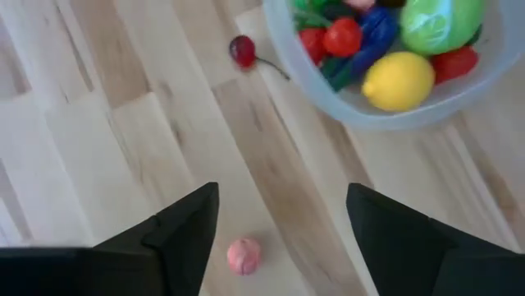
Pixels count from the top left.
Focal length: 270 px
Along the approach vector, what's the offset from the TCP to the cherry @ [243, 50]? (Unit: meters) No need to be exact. About 0.13 meters, forward only.
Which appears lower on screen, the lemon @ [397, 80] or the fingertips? The fingertips are lower in the picture.
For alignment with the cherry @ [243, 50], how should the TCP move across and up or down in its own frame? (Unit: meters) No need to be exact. It's 0.03 meters to the left and 0.06 meters up.
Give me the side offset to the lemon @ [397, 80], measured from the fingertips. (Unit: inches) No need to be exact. Approximately 3 inches to the right.
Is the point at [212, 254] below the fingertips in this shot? Yes.
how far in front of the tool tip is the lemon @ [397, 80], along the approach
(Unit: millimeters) 90 millimeters from the fingertips.
